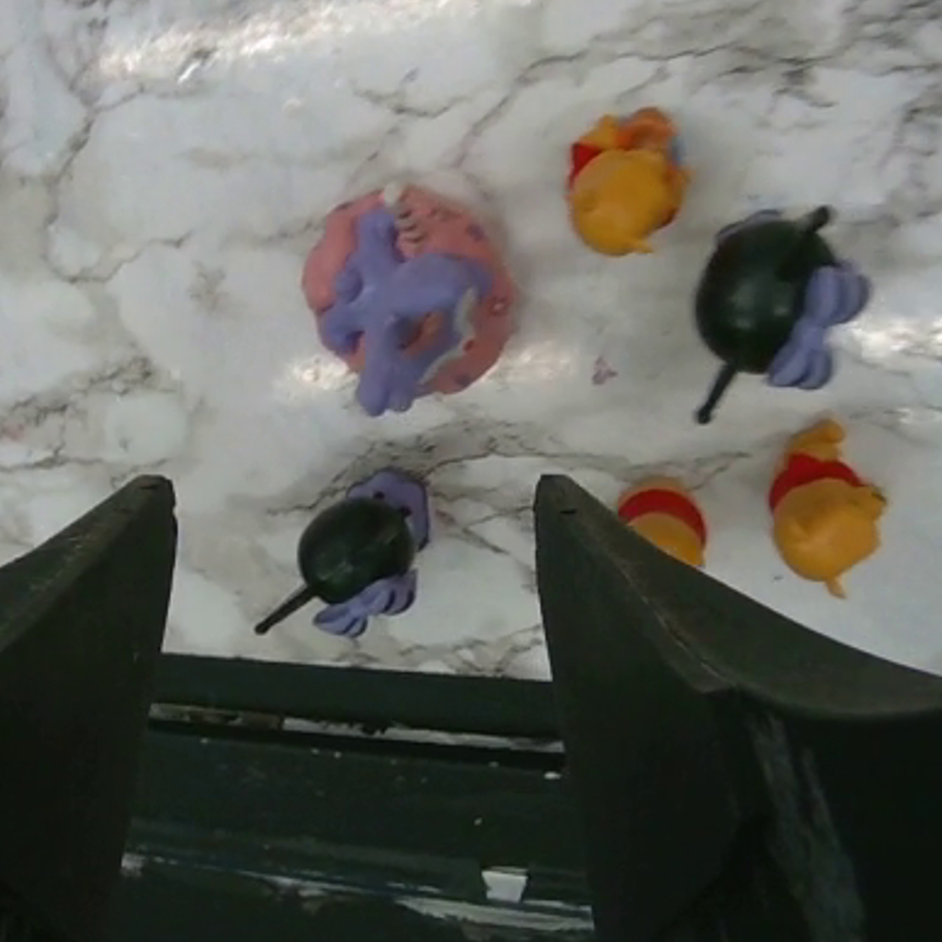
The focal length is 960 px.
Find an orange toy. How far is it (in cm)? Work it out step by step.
Pixel: (826, 509)
Opposite edges: (775, 541), (870, 486)
Size in the image = √((870 − 775)² + (541 − 486)²) = 110 px
Physical size ≈ 2.9 cm
Distance from the camera = focal length × physical size / size in the image = 960 × 2.9 / 110 = 25.3 cm
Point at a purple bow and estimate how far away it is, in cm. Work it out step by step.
Pixel: (836, 298)
Opposite edges: (791, 386), (851, 267)
Size in the image = √((851 − 791)² + (386 − 267)²) = 133 px
Physical size ≈ 2.9 cm
Distance from the camera = focal length × physical size / size in the image = 960 × 2.9 / 133 = 20.9 cm
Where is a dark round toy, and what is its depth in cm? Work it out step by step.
Pixel: (765, 259)
Opposite edges: (701, 275), (789, 332)
Size in the image = √((789 − 701)² + (332 − 275)²) = 105 px
Physical size ≈ 2.4 cm
Distance from the camera = focal length × physical size / size in the image = 960 × 2.4 / 105 = 21.9 cm
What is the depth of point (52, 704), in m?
0.094
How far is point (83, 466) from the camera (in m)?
0.355
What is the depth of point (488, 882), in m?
0.356
